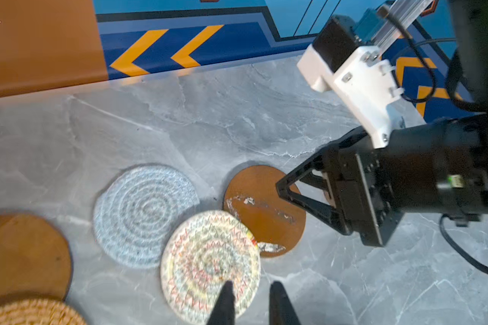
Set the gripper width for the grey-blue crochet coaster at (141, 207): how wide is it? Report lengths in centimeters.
8.3 centimetres

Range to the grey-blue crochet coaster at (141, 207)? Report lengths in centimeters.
28.3 centimetres

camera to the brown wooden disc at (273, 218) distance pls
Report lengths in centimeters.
31.8 centimetres

